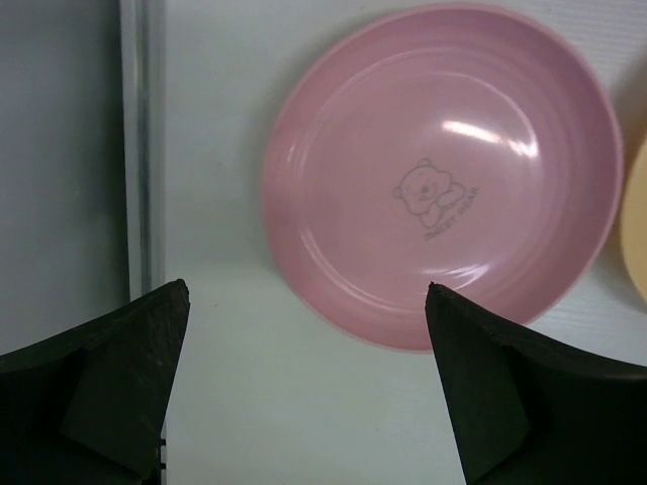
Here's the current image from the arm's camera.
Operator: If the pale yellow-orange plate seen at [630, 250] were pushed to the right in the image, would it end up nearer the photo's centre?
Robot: No
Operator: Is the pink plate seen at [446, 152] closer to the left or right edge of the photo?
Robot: Right
